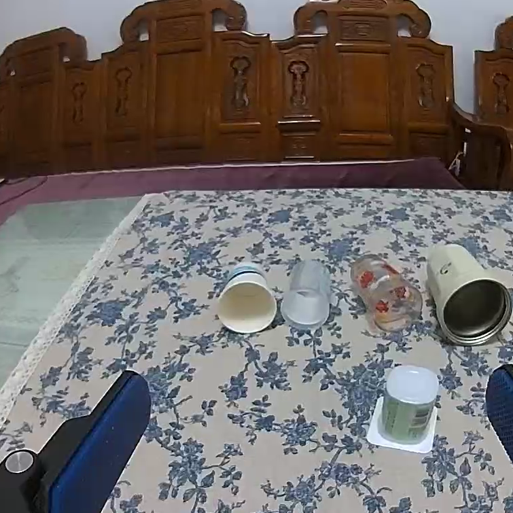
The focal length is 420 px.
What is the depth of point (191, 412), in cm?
38.7
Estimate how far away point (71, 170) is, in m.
1.530
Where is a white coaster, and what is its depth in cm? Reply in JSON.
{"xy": [374, 434], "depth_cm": 36.8}
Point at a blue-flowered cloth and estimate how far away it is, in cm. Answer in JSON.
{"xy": [253, 501], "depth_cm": 30.3}
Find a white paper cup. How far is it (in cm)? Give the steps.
Pixel: (246, 302)
Edges: (222, 290), (276, 308)
Span in pixels = √((276 - 222)² + (308 - 290)²) = 57 px
Physical span ≈ 6.8 cm
Distance = focal length × physical span / span in pixels = 420 × 6.8 / 57 = 50.1 cm
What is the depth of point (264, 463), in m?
0.340
